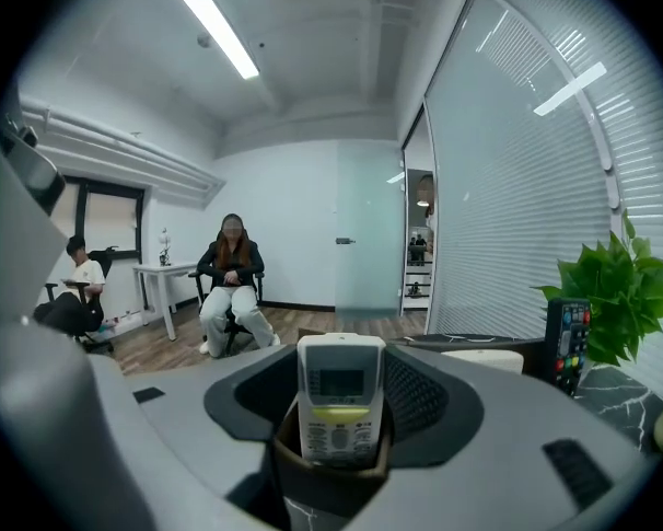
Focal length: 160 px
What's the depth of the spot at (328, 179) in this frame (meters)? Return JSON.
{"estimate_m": 2.14}
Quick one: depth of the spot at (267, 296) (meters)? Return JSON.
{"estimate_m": 2.44}
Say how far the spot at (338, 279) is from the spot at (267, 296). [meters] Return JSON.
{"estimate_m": 1.15}
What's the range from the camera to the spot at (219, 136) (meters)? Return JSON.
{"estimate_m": 2.40}
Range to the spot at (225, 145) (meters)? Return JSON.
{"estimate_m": 2.39}
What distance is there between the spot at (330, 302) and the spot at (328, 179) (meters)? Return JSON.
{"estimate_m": 1.72}
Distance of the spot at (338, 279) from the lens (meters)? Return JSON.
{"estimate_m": 2.15}
